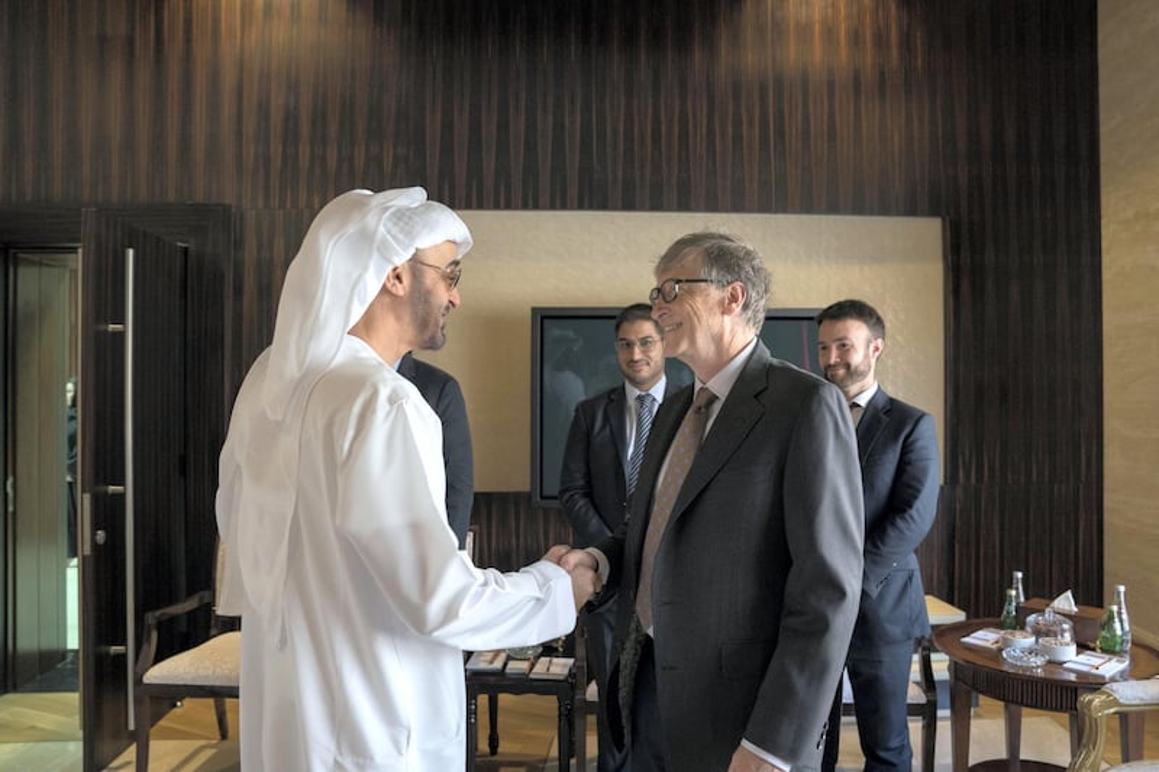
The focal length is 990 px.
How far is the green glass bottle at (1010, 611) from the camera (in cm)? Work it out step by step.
Endpoints: (1011, 587), (1008, 630)
Physical size ≈ 15.6 cm
Size in the image = √((1011 - 1008)² + (630 - 587)²) = 43 px
Distance = focal length × physical size / size in the image = 990 × 15.6 / 43 = 359.2 cm
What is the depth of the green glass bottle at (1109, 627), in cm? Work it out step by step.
Endpoints: (1112, 604), (1115, 655)
Physical size ≈ 17.2 cm
Size in the image = √((1115 - 1112)² + (655 - 604)²) = 51 px
Distance = focal length × physical size / size in the image = 990 × 17.2 / 51 = 333.9 cm
